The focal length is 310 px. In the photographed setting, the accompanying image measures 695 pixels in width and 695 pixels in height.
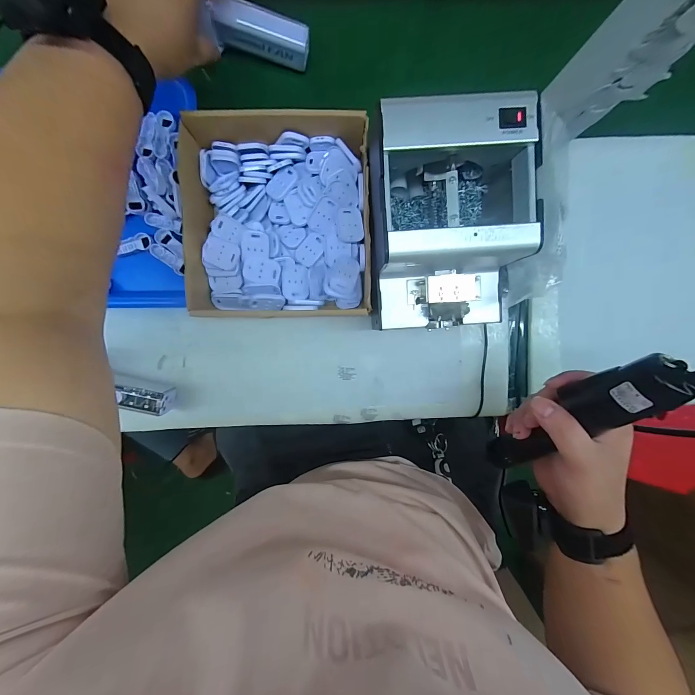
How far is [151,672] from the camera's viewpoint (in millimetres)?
130

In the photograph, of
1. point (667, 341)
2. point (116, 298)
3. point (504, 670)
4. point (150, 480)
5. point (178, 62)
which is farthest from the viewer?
point (150, 480)

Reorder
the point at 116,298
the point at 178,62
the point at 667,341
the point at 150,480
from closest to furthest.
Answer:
the point at 178,62 → the point at 116,298 → the point at 667,341 → the point at 150,480

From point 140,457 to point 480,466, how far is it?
4.226 ft

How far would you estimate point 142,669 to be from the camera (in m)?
0.13

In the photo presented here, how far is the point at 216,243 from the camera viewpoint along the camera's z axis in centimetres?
32.8

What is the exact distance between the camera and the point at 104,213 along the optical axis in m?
0.22

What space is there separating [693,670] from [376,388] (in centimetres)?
106.7

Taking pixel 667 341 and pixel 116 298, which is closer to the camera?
pixel 116 298

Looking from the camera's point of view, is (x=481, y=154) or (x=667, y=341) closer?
(x=481, y=154)

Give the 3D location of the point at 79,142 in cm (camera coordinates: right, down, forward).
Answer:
(-17.3, -13.3, 19.8)

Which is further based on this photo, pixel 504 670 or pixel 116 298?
pixel 116 298

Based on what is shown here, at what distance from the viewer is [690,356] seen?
1.523 feet

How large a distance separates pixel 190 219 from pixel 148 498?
4.158ft

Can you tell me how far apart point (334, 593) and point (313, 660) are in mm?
43

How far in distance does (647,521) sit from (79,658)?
59.49 inches

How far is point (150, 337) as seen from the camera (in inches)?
14.65

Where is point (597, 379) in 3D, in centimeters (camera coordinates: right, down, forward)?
(20.7, 2.6, 25.3)

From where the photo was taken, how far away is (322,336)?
0.37 metres

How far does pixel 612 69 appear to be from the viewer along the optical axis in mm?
223

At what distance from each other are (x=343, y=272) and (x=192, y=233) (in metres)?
0.16

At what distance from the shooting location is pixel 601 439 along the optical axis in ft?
0.86

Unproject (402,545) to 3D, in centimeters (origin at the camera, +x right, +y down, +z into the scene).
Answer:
(5.4, 19.3, 29.7)
